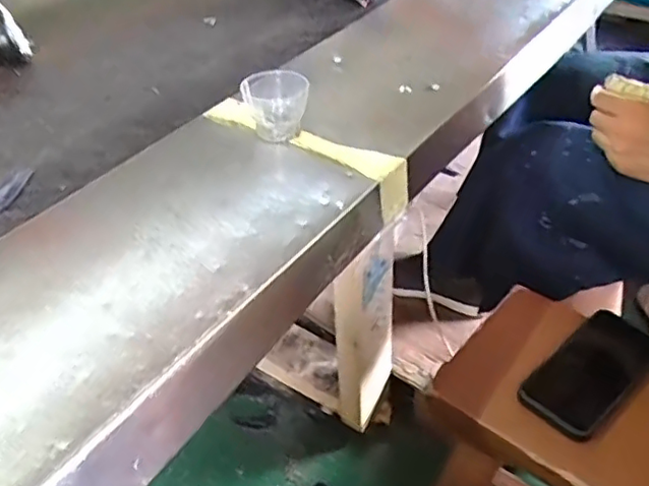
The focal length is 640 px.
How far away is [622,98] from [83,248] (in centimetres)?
58.3

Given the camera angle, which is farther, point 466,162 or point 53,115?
point 466,162

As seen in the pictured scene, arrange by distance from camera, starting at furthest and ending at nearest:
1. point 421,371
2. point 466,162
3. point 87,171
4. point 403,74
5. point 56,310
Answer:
point 466,162, point 421,371, point 403,74, point 87,171, point 56,310

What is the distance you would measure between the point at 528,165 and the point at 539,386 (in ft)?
1.049

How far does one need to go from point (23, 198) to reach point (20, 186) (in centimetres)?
1.5

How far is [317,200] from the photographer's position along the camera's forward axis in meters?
0.543

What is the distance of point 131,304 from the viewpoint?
18.53 inches

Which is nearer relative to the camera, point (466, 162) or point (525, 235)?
point (525, 235)

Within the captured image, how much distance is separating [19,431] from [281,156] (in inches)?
12.98

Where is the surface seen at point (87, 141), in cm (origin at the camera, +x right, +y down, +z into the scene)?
(-26.2, -11.2, 70.6)

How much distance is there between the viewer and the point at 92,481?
37.6 cm

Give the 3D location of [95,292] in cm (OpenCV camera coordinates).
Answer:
(-17.3, 3.7, 48.1)

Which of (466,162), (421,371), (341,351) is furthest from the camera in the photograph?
(466,162)

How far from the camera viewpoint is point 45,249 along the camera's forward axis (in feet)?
1.685

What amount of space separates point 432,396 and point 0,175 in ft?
1.667

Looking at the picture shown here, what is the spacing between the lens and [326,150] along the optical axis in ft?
1.960

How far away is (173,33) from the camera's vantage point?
938mm

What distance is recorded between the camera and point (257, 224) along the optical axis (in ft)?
1.734

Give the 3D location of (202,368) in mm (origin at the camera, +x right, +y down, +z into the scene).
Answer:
(-83, 86, 434)

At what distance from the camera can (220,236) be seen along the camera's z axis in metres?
0.517

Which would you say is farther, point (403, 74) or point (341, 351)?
point (341, 351)

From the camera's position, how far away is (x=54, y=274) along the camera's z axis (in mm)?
495

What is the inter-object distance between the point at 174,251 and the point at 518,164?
460mm
